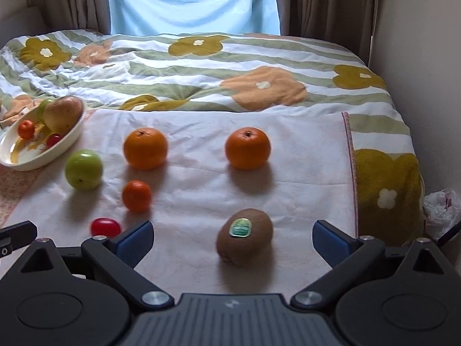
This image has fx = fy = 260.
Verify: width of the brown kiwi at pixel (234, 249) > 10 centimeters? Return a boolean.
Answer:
false
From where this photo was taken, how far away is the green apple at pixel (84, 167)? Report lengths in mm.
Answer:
Looks like 286 millimeters.
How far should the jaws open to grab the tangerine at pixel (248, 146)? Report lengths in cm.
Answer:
Around 5.6 centimeters across.
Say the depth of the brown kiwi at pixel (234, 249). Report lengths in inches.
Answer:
Depth: 8.7 inches.
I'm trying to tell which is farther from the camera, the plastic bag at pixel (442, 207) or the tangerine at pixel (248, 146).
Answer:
the plastic bag
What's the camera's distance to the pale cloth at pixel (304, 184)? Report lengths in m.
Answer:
0.304 meters or so.
